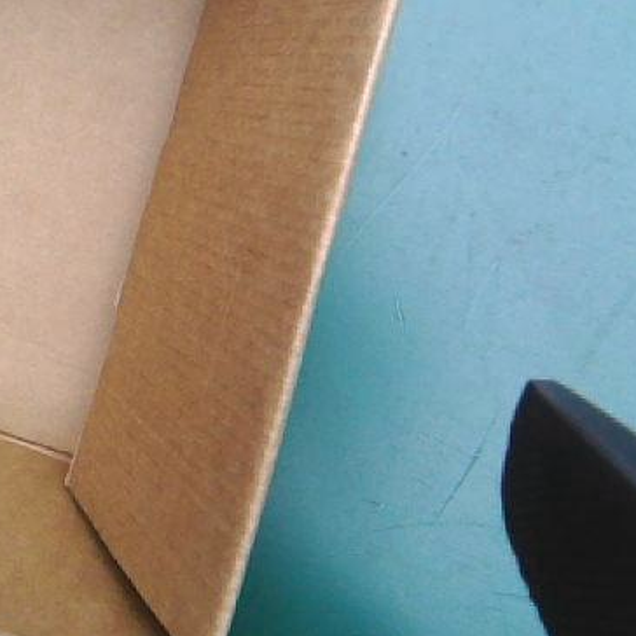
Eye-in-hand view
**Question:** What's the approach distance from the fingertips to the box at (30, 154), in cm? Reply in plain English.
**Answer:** To be level with the box at (30, 154), the gripper must still advance 20.1 cm.

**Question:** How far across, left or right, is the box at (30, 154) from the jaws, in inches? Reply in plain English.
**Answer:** Measured left/right from the fingertips, the box at (30, 154) sits 2.6 in left.

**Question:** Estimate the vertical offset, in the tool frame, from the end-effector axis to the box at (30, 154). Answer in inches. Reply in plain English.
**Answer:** The gripper's vertical error to the box at (30, 154), expressed in its own frame, is 0.8 in down.

